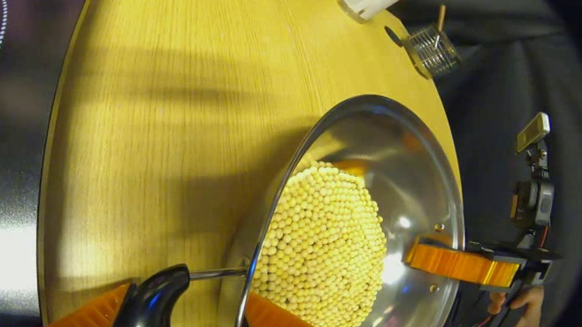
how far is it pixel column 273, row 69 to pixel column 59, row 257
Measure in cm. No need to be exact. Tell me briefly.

About 23 cm apart.

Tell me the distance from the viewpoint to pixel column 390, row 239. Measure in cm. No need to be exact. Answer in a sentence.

It's roughly 27 cm from the lens.

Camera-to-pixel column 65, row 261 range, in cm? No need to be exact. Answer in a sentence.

I'd estimate 11 cm.

